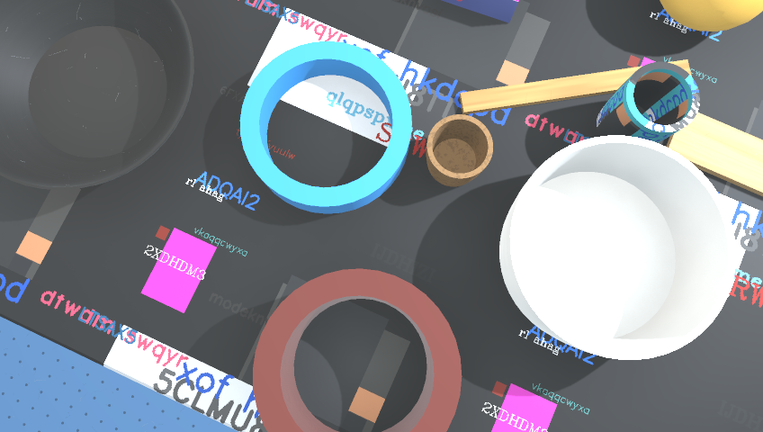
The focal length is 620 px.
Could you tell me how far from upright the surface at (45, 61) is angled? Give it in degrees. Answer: ~89°
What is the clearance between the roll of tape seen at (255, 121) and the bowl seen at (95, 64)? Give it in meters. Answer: ~0.029 meters
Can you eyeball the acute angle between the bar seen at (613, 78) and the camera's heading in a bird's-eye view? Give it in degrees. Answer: ~81°
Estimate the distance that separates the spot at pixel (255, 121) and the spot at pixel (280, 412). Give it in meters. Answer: ~0.159 meters
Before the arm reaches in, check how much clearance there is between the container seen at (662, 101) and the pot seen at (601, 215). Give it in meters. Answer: ~0.006 meters
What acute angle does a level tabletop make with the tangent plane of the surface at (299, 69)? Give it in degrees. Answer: ~89°
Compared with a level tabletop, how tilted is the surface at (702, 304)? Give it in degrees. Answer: ~87°
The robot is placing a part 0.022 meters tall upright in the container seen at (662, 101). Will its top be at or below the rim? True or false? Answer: true
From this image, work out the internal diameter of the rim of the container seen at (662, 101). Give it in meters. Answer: ~0.031 meters
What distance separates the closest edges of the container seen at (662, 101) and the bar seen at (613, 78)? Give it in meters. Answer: ~0.004 meters
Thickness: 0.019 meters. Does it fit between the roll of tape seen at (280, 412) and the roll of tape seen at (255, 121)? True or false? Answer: true
